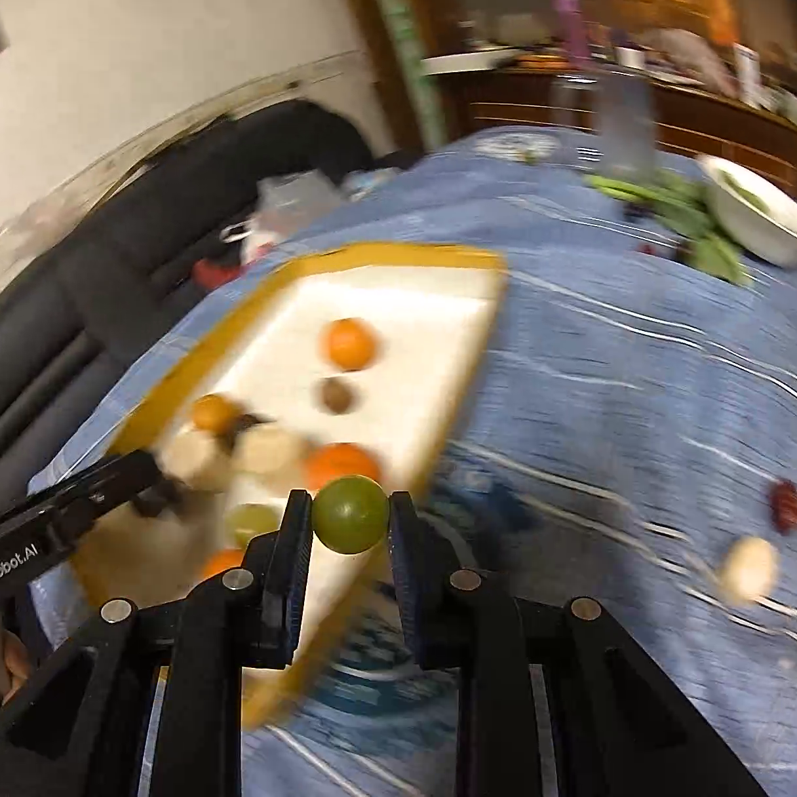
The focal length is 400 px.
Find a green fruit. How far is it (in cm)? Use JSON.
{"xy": [349, 514], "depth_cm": 11.5}
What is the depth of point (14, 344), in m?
0.72
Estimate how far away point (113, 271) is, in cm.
82.6
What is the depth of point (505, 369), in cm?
22.7
